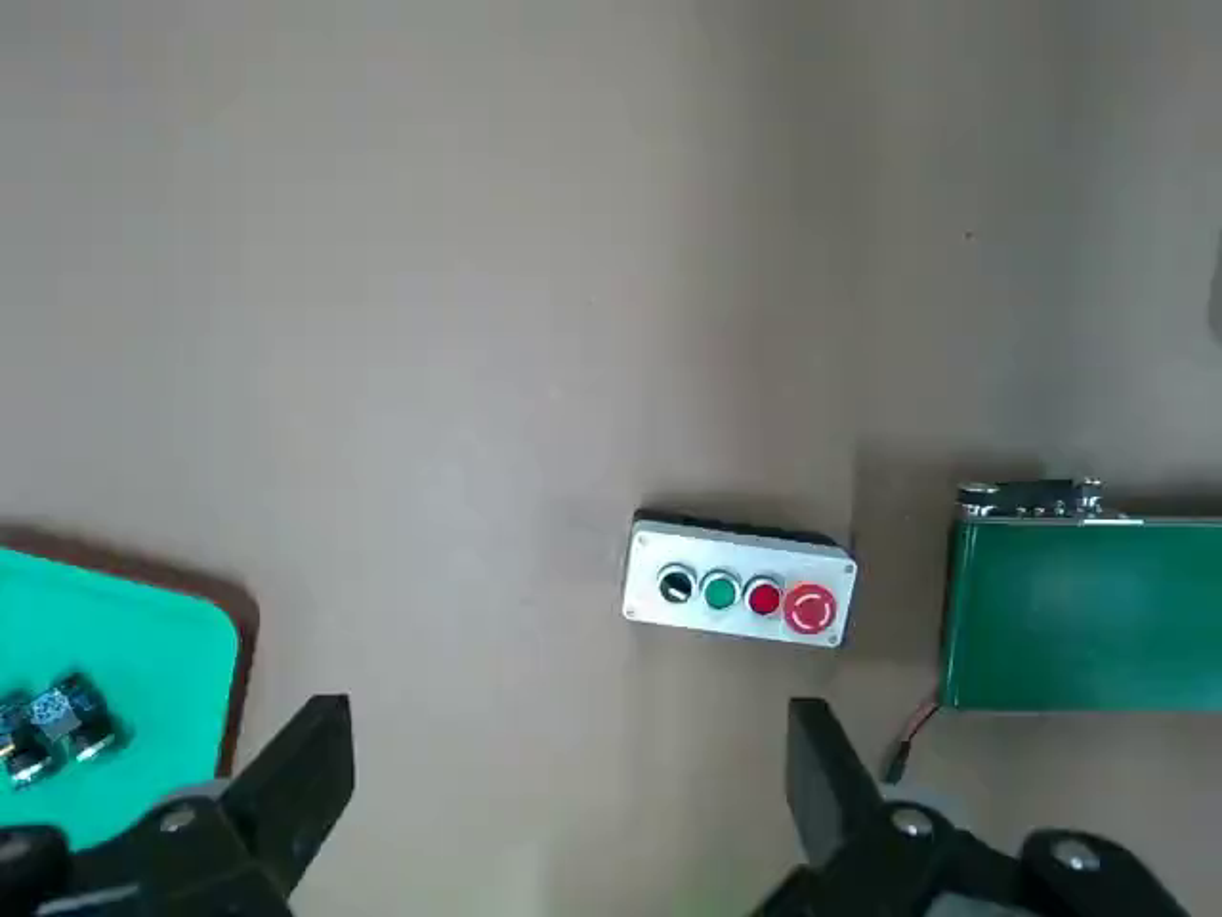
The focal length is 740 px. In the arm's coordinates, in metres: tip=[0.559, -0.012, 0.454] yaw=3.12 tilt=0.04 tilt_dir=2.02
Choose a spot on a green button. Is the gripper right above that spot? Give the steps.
Green button: at (718, 591)
Where the gripper would land: (602, 439)
Error right in the picture ~ 0.086 m
Error up in the picture ~ -0.104 m
Picture right, in the arm's axes = (cos(yaw), sin(yaw)) = (cos(3.12), sin(3.12)) = (-1.000, 0.022)
Picture up, in the arm's axes = (-sin(yaw), cos(yaw)) = (-0.022, -1.000)
Move = error right * picture right + error up * picture up = 0.086 * (-1.000, 0.022) + (-0.104) * (-0.022, -1.000) = (-0.084, 0.106) m
Target = tip + move = (0.559, -0.012) + (-0.084, 0.106) = (0.475, 0.094) m
Length of the move = sqrt((-0.084)**2 + 0.106**2) = 0.135 m
Lined up (within 0.02 m)? 0.135 >= 0.02, so no
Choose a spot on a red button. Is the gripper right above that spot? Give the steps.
Red button: at (808, 602)
Where the gripper would land: (602, 439)
Error right in the picture ~ 0.151 m
Error up in the picture ~ -0.112 m
Picture right, in the arm's axes = (cos(yaw), sin(yaw)) = (cos(3.12), sin(3.12)) = (-1.000, 0.022)
Picture up, in the arm's axes = (-sin(yaw), cos(yaw)) = (-0.022, -1.000)
Move = error right * picture right + error up * picture up = 0.151 * (-1.000, 0.022) + (-0.112) * (-0.022, -1.000) = (-0.149, 0.115) m
Target = tip + move = (0.559, -0.012) + (-0.149, 0.115) = (0.410, 0.103) m
Length of the move = sqrt((-0.149)**2 + 0.115**2) = 0.188 m
Lined up (within 0.02 m)? 0.188 >= 0.02, so no
